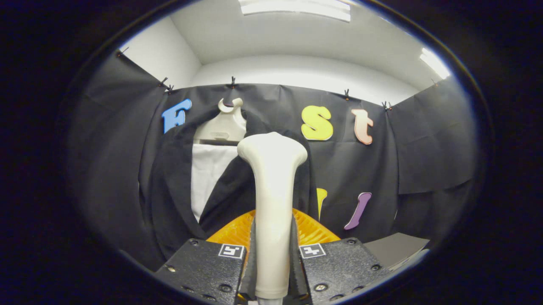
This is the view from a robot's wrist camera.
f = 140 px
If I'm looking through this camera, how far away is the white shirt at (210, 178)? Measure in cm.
I'd estimate 23.6 cm.
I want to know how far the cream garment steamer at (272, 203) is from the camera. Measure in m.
Depth: 0.114 m.
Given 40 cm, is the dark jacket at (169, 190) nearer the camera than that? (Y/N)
Y
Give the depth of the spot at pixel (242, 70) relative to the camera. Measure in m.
Roughly 1.332 m.
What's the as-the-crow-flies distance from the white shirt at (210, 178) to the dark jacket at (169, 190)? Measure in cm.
Somewhere around 9.9 cm.
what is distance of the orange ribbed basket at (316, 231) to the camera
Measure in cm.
The camera is 8.9 cm from the orange ribbed basket at (316, 231).
